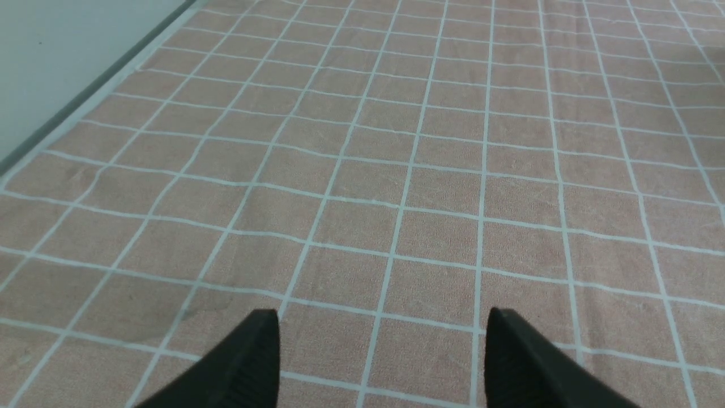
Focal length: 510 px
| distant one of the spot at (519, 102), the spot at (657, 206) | the spot at (519, 102) |
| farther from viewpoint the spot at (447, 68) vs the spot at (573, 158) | the spot at (447, 68) |
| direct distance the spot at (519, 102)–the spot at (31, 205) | 35 centimetres |
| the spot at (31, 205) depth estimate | 31 centimetres |
